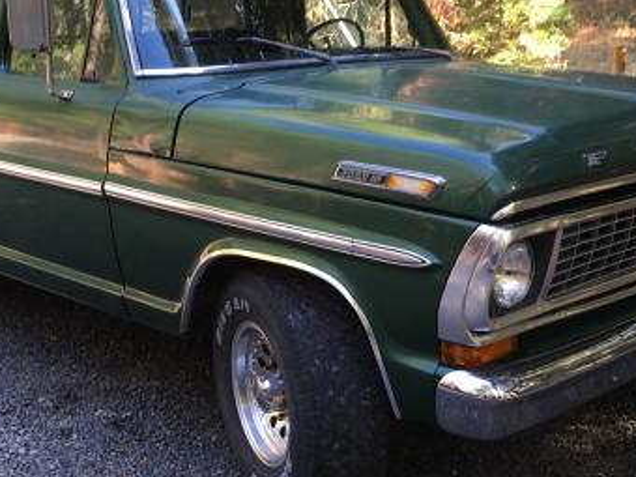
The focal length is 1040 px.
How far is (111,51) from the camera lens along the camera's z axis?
3.95 metres

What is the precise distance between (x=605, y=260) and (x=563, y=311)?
0.23 meters

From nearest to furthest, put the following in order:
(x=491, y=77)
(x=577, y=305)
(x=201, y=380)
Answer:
(x=577, y=305) → (x=491, y=77) → (x=201, y=380)

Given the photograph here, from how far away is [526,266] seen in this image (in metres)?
2.95

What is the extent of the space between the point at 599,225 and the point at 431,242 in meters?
0.58

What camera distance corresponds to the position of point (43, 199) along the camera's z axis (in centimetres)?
422

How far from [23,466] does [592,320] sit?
85.4 inches

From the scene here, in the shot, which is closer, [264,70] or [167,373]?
[264,70]

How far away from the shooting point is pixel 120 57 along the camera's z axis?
3.90m

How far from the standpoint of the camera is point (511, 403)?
2.88 m

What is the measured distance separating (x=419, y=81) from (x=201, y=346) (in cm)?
195

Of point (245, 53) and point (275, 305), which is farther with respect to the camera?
point (245, 53)

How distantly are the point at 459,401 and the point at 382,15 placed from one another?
2.40 metres

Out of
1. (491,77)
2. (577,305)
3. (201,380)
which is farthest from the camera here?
(201,380)

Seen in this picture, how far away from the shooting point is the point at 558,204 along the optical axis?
3.00m

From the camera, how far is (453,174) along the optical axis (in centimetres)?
286

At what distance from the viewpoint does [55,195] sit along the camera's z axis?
416 centimetres

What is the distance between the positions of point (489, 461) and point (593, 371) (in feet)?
3.18

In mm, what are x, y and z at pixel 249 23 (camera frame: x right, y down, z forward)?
(-279, -878, 4209)

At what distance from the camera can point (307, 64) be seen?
4180 millimetres

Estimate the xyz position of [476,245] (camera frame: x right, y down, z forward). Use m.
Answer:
(0.42, 0.02, 2.81)

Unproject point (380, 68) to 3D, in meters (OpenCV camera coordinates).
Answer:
(0.25, -0.69, 4.23)
